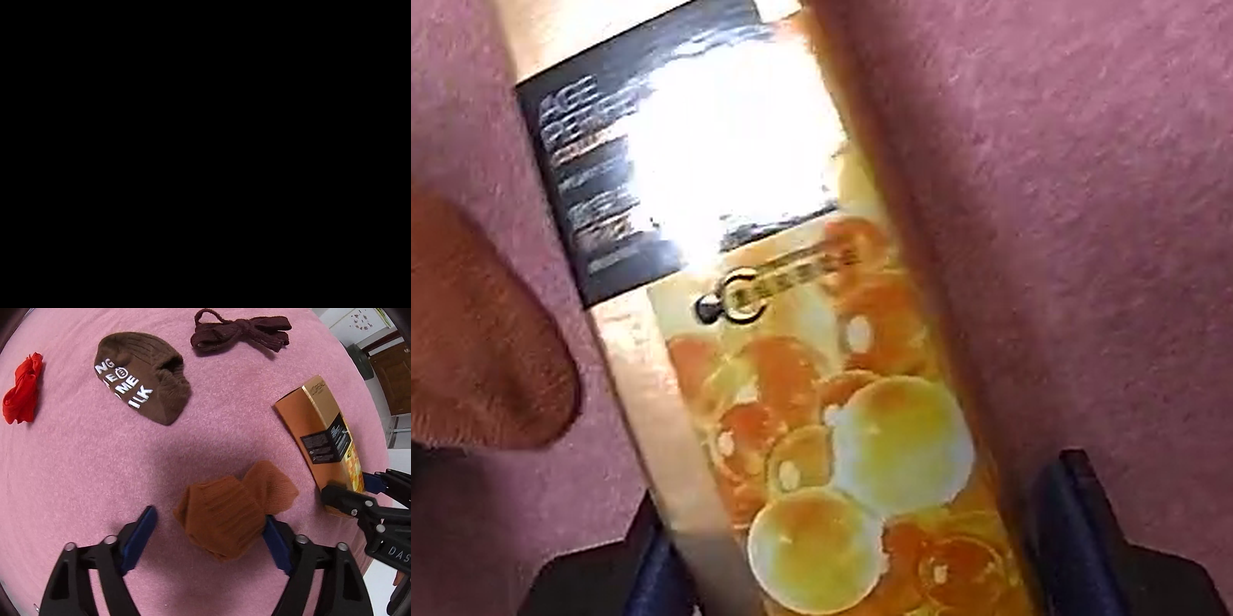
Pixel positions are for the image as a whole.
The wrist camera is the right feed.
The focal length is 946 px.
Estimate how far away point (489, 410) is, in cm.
13.8
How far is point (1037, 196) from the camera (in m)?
0.125
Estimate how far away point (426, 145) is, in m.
0.152
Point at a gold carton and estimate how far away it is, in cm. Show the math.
Position in the image: (753, 270)
Opposite edges: (599, 343), (902, 227)
Apparent span = √((902 - 599)² + (343 - 227)²) = 324 px
Physical span ≈ 3.6 cm
Distance from the camera = focal length × physical span / apparent span = 946 × 3.6 / 324 = 10.5 cm
